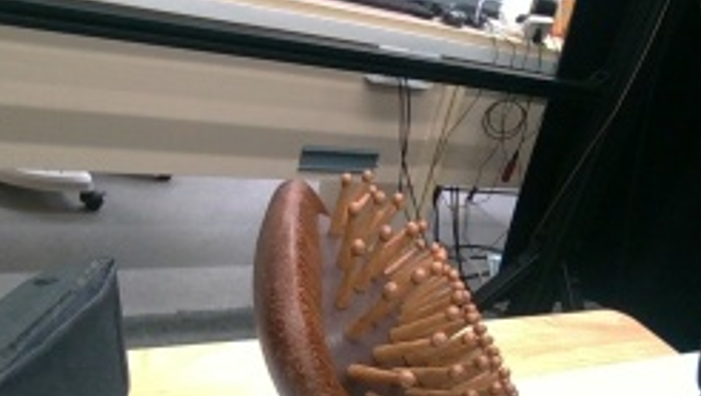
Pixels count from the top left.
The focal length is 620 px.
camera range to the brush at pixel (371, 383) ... 4.4 inches
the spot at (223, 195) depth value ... 84.0 inches
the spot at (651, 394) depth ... 18.7 inches
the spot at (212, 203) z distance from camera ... 80.9 inches
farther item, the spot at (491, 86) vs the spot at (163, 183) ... The spot at (163, 183)
